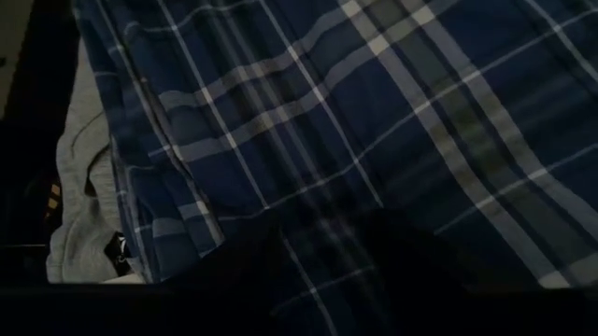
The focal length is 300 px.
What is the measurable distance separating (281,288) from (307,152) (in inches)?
1.98

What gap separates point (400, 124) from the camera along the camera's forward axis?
4.28 inches

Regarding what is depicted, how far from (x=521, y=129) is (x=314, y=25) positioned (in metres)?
0.08

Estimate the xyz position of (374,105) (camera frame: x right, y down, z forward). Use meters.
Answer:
(0.028, -0.023, 0.113)

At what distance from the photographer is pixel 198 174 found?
0.12 meters

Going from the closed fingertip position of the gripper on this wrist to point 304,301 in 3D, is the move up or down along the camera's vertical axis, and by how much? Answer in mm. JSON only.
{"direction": "down", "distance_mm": 27}

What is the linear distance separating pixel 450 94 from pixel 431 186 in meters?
0.03

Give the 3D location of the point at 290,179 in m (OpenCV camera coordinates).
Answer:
(-0.004, 0.004, 0.116)

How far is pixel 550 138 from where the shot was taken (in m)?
0.10

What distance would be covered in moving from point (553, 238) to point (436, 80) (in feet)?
0.20

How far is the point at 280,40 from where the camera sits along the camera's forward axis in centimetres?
12.7

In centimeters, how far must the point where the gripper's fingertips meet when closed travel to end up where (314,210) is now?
0.7

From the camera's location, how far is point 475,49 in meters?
0.10

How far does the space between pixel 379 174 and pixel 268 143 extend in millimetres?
44

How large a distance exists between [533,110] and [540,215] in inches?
1.34

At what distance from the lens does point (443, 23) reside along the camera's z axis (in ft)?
0.36

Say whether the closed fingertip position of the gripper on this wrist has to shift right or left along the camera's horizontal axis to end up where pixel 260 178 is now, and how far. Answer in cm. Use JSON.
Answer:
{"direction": "left", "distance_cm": 2.6}

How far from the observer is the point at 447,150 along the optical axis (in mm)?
104

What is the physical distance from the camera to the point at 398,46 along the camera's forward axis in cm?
11.3

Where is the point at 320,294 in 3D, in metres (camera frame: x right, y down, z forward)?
(0.007, 0.044, 0.106)

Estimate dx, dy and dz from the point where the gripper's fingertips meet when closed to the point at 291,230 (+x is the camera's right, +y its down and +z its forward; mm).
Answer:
(-13, 4, 3)

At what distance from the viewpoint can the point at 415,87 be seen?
0.11 m
